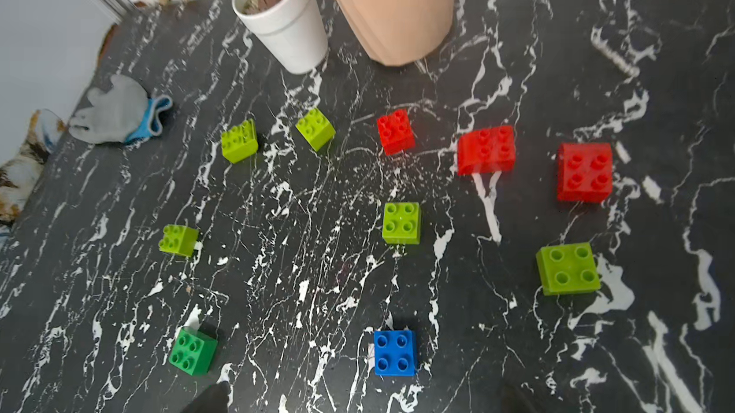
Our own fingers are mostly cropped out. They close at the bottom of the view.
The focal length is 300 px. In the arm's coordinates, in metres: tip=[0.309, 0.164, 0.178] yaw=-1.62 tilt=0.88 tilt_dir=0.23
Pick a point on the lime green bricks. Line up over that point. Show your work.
Lime green bricks: pixel (402, 222)
Going straight down, the gripper lands at: (431, 372)
Error right in the picture ≈ -0.015 m
Error up in the picture ≈ 0.115 m
Picture right, in the arm's axes = (cos(yaw), sin(yaw)) = (cos(-1.62), sin(-1.62)) = (-0.049, -0.999)
Picture up, in the arm's axes = (-sin(yaw), cos(yaw)) = (0.999, -0.049)
Move = error right × picture right + error up × picture up = -0.015 × (-0.049, -0.999) + 0.115 × (0.999, -0.049) = (0.116, 0.009) m
Target = tip + move = (0.309, 0.164) + (0.116, 0.009) = (0.425, 0.173) m
Length of the move = √(0.116² + 0.009²) = 0.116 m
Lined up to begin with (within 0.02 m)? 0.116 ≥ 0.02, so no
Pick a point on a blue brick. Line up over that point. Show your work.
Blue brick: pixel (395, 352)
Going straight down, the gripper lands at: (431, 372)
Error right in the picture ≈ -0.025 m
Error up in the picture ≈ 0.014 m
Picture right, in the arm's axes = (cos(yaw), sin(yaw)) = (cos(-1.62), sin(-1.62)) = (-0.049, -0.999)
Picture up, in the arm's axes = (-sin(yaw), cos(yaw)) = (0.999, -0.049)
Move = error right × picture right + error up × picture up = -0.025 × (-0.049, -0.999) + 0.014 × (0.999, -0.049) = (0.015, 0.024) m
Target = tip + move = (0.309, 0.164) + (0.015, 0.024) = (0.324, 0.188) m
Length of the move = √(0.015² + 0.024²) = 0.028 m
Lined up to begin with (within 0.02 m)? 0.028 ≥ 0.02, so no
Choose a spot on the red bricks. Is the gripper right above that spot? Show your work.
Red bricks: pixel (486, 149)
Going straight down, the gripper lands at: (431, 372)
Error right in the picture ≈ 0.063 m
Error up in the picture ≈ 0.168 m
Picture right, in the arm's axes = (cos(yaw), sin(yaw)) = (cos(-1.62), sin(-1.62)) = (-0.049, -0.999)
Picture up, in the arm's axes = (-sin(yaw), cos(yaw)) = (0.999, -0.049)
Move = error right × picture right + error up × picture up = 0.063 × (-0.049, -0.999) + 0.168 × (0.999, -0.049) = (0.165, -0.071) m
Target = tip + move = (0.309, 0.164) + (0.165, -0.071) = (0.474, 0.093) m
Length of the move = √(0.165² + (-0.071)²) = 0.180 m
Lined up (within 0.02 m)? 0.180 ≥ 0.02, so no
